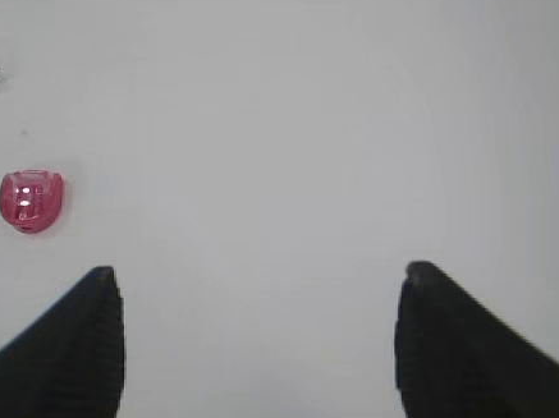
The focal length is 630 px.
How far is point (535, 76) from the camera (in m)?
0.461
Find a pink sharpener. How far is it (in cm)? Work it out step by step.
Position in the image: (31, 194)
Endpoints: (31, 170), (31, 233)
Size in pixels = 233 - 170 = 63 px
Physical size ≈ 4.1 cm
Depth = focal length × physical size / size in pixels = 630 × 4.1 / 63 = 41.0 cm
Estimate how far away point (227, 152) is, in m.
0.438
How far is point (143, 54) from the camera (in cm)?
47.0
